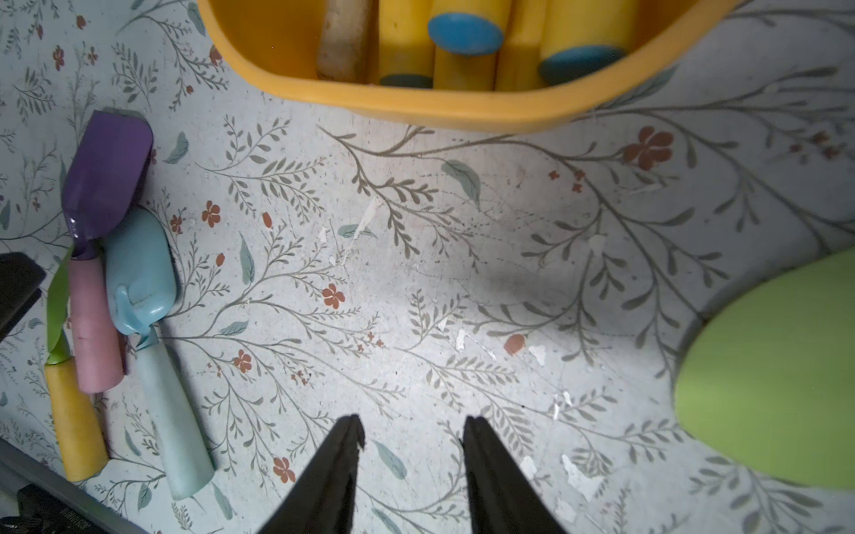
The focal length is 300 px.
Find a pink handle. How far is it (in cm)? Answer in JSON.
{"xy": [99, 370], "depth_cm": 23.5}
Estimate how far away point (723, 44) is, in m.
0.111
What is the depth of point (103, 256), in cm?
23.0
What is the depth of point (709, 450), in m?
0.125
